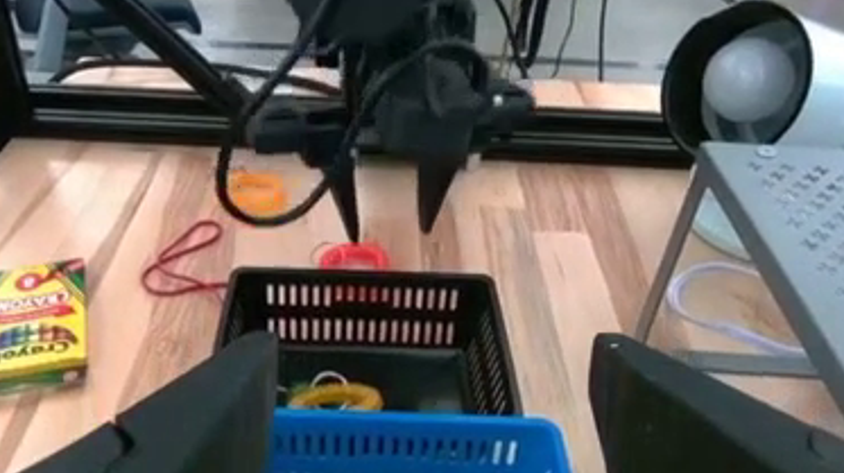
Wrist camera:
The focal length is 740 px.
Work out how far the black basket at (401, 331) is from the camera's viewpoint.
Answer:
17.8 inches, roughly.
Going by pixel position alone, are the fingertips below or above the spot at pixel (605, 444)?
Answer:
In the photo, the fingertips are above the spot at pixel (605, 444).
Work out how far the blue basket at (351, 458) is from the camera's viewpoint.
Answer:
14.1 inches, roughly.
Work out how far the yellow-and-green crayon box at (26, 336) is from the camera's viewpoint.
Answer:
17.5 inches, roughly.
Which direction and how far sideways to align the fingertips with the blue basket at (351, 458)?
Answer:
0.7 inches left, roughly.
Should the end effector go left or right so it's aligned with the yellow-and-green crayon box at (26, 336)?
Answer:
Easy: left.
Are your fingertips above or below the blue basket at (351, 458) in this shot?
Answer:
The fingertips appear above the blue basket at (351, 458) in the shot.
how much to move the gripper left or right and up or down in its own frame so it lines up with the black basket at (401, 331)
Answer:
It's 0.5 inches right and 6.3 inches down.
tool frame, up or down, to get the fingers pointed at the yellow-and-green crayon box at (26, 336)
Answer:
You'd move down.
